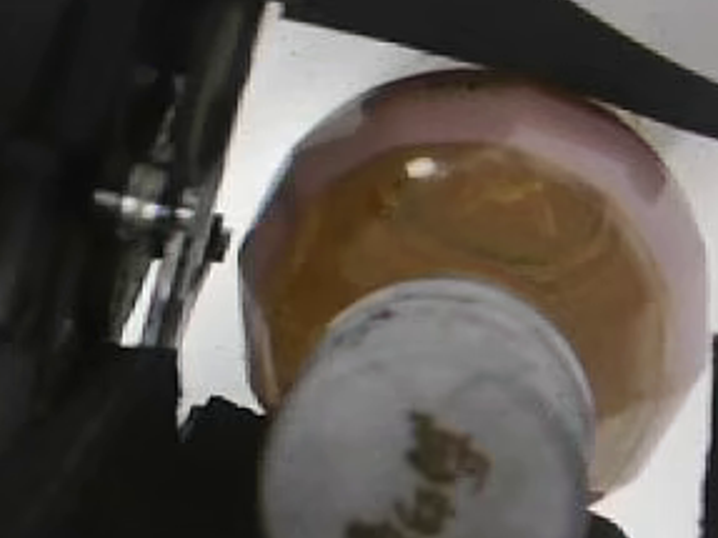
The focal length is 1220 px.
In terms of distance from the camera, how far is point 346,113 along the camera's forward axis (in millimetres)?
160

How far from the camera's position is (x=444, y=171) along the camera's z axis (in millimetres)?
143

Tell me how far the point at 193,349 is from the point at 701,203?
14.3 cm

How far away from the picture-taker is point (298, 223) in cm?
14.9

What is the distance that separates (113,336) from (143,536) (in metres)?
0.065

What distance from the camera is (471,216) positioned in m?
0.141

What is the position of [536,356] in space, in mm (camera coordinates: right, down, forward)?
(16, 8, 107)

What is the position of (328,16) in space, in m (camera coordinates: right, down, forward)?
(-0.004, -0.031, 0.150)

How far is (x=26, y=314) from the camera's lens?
5.29 inches

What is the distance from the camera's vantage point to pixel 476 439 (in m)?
0.103

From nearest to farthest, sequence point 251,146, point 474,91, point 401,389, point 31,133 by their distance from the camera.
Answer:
1. point 401,389
2. point 31,133
3. point 474,91
4. point 251,146

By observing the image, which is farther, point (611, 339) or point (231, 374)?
point (231, 374)

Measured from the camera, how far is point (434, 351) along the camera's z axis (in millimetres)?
104

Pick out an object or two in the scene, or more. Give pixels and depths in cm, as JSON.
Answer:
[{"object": "cap", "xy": [424, 494], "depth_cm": 10.4}]

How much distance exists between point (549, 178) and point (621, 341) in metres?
0.021

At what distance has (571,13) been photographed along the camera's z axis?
15.2 centimetres

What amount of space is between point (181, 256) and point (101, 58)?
3.5cm

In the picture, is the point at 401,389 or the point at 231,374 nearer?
the point at 401,389
